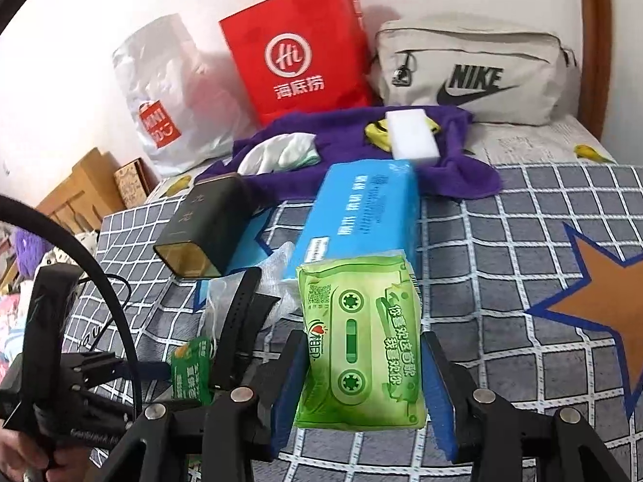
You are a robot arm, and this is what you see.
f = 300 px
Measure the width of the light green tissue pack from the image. 42mm.
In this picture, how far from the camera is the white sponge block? 329mm.
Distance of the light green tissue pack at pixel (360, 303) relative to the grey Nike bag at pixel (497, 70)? 459mm.
